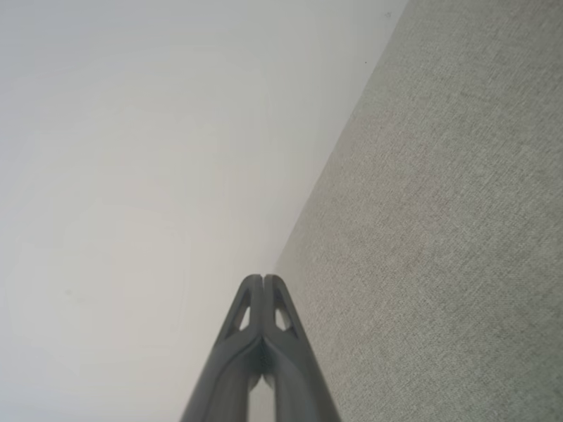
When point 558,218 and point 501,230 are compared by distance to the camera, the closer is point 558,218.
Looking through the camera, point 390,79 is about 0.32 m away.
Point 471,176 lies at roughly 0.19 m from the camera.
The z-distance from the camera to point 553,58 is 0.17 m.
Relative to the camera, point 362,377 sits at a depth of 0.23 m.
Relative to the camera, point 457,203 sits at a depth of 0.20 m.
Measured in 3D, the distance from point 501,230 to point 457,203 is 0.03 m.
